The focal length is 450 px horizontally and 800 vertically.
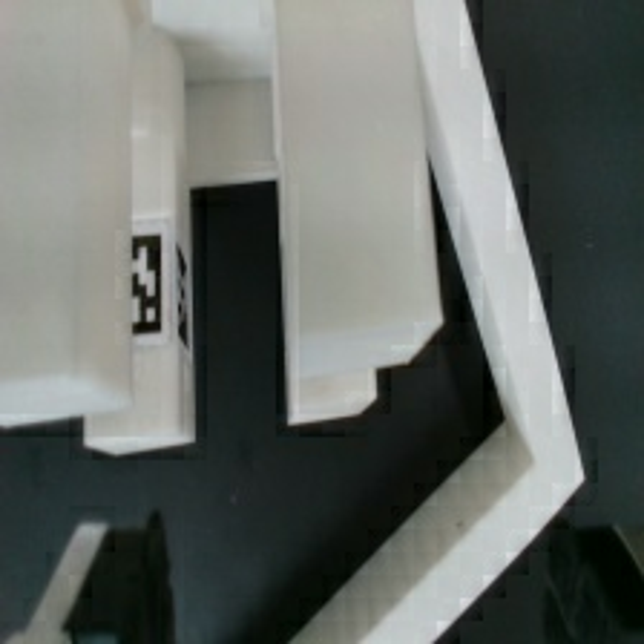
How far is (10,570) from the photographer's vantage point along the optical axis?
225 millimetres

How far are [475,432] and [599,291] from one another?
0.244 feet

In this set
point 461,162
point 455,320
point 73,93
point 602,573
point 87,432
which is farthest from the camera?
point 455,320

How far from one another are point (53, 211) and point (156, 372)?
0.234ft

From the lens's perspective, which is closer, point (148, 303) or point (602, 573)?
point (602, 573)

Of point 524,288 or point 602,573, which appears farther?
point 524,288

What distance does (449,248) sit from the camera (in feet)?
0.732

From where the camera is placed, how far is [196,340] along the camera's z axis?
218 millimetres

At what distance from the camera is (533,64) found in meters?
0.214

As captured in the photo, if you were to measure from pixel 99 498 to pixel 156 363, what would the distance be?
3.72 inches

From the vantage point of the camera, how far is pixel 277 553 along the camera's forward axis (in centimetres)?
23.9

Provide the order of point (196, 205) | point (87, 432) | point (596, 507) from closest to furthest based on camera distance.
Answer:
point (87, 432) < point (196, 205) < point (596, 507)

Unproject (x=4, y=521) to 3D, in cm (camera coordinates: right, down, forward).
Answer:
(-15.7, 5.6, 22.1)

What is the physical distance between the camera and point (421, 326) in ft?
0.295

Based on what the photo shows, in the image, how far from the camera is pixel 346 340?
91 mm

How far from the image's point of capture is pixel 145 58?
169 millimetres

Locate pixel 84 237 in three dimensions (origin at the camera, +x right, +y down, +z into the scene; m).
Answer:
(-0.050, -0.009, 0.093)

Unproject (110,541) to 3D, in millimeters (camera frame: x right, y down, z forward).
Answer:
(-36, 21, 76)

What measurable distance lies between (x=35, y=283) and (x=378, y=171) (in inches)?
2.69

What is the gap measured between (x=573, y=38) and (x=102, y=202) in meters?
0.209

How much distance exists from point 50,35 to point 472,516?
0.195m

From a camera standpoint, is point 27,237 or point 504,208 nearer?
point 27,237

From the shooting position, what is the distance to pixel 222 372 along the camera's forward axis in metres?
0.221
